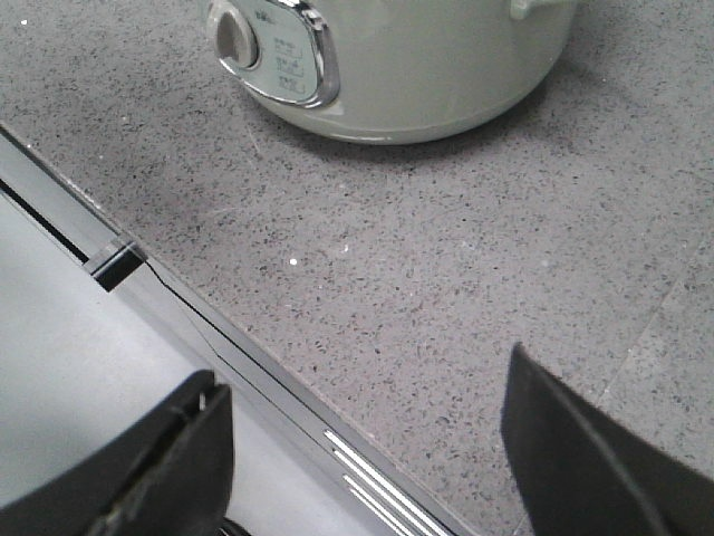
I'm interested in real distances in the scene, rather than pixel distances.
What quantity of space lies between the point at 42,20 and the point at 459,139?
1.187 feet

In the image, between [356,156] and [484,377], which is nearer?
[484,377]

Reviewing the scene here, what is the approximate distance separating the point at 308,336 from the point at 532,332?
121mm

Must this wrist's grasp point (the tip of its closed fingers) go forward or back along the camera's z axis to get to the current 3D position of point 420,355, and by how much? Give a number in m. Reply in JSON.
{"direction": "forward", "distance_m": 0.177}

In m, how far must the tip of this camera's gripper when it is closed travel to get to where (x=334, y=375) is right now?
0.177

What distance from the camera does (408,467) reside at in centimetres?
26.5

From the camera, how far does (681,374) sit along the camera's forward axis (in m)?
0.281

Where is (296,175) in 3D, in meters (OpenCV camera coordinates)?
(-0.038, -0.052, 0.362)

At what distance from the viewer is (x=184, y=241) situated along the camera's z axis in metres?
0.340

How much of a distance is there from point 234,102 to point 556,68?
234mm

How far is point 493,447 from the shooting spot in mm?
267

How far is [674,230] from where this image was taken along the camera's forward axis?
0.325m

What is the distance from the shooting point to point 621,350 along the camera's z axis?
0.948 ft

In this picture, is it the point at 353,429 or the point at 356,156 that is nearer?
the point at 353,429

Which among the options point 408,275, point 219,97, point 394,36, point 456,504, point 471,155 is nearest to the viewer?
point 456,504

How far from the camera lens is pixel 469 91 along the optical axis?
12.35 inches

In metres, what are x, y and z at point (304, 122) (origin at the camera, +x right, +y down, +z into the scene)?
(-0.031, -0.082, 0.342)

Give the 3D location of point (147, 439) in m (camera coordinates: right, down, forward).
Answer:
(-0.031, 0.028, 0.085)

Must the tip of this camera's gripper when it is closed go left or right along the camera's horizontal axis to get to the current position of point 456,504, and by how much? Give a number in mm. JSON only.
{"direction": "right", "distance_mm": 45}

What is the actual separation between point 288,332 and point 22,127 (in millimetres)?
258

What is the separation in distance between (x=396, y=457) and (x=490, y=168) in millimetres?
190

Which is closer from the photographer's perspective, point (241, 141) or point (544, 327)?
point (544, 327)

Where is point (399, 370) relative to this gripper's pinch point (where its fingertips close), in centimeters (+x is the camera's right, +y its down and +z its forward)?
(2.2, 2.9, 17.3)

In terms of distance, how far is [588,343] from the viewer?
29.2 cm

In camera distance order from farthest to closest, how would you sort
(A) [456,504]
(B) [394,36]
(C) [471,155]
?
(C) [471,155] → (B) [394,36] → (A) [456,504]

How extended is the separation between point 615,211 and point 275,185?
0.211 meters

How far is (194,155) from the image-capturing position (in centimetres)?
37.5
